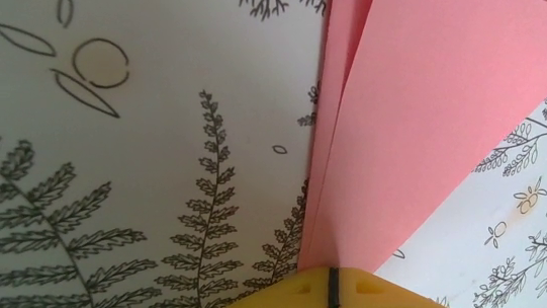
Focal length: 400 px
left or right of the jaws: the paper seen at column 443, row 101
right
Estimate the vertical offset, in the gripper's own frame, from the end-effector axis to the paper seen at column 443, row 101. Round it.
0.04 m up
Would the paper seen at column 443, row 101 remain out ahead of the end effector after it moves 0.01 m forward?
yes
